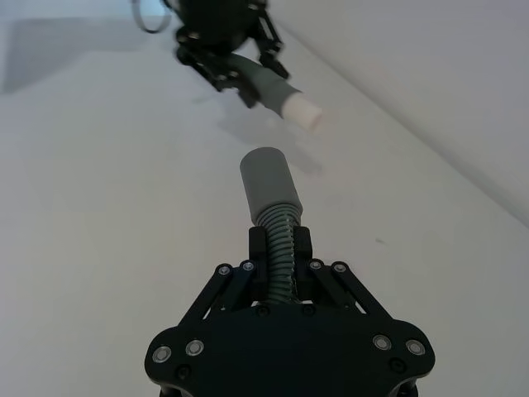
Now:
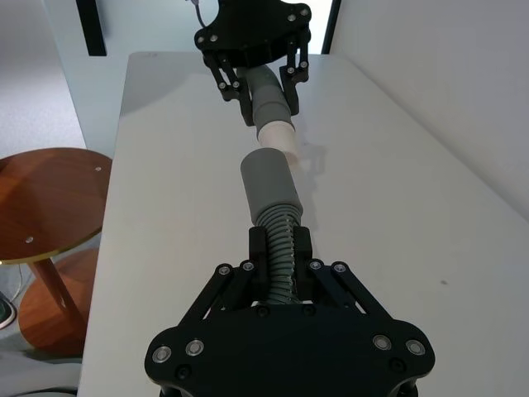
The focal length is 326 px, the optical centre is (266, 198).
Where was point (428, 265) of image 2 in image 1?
[363, 224]
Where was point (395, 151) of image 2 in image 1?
[326, 111]
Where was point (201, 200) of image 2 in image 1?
[110, 182]
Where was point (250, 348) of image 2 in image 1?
on the gripper
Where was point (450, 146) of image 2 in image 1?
[381, 102]
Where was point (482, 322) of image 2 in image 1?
[417, 275]
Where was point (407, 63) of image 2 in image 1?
[332, 17]
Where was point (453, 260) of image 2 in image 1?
[388, 217]
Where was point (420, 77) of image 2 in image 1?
[346, 31]
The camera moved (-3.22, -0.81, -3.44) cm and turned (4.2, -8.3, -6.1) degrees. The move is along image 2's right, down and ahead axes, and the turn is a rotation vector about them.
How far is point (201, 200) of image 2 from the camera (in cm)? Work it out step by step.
Match in image 1: (110, 182)
Lens distortion: small
Corrected for the turn = (110, 182) rotated by (-4.2, 8.3, 6.1) degrees = (166, 193)
Disparity in x = 166 − 201 = -35 px
Pixels from centre = 166 − 266 = -100 px
Depth = (focal length × move right − pixels from centre × move ahead) / disparity = (326 × (-3.22) − (-100) × (-3.44)) / (-35) = (-1049.72 − 344) / (-35) = -1393.72 / (-35) = 39.8 cm
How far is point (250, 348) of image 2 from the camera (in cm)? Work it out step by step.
Match in image 1: it moves with the camera, so can't triangulate
Estimated depth ≈ 10.6 cm
